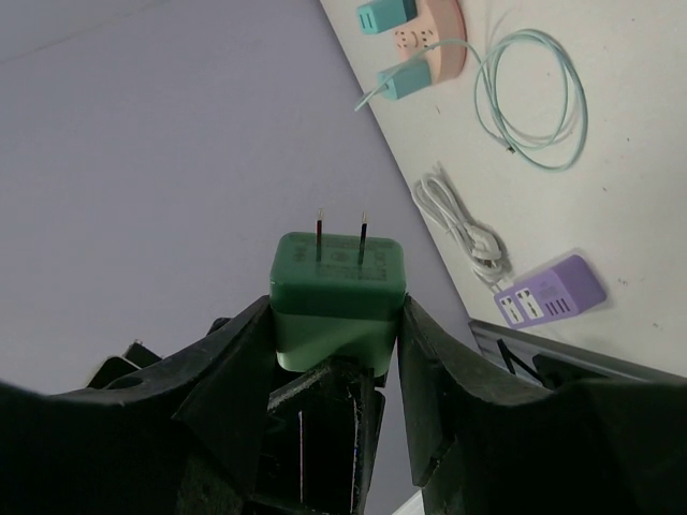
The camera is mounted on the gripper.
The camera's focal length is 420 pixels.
If you slide a sheet of paper down over the printed photo from its top edge, which of the teal plug block at pixel (413, 77) or the dark green plug block at pixel (337, 306) gets hidden first? Answer: the teal plug block
If a waterline drawn on the image rose steadily from its bottom edge, which of the teal plug block at pixel (413, 77) or the dark green plug block at pixel (337, 306) would it reach last? Answer: the teal plug block
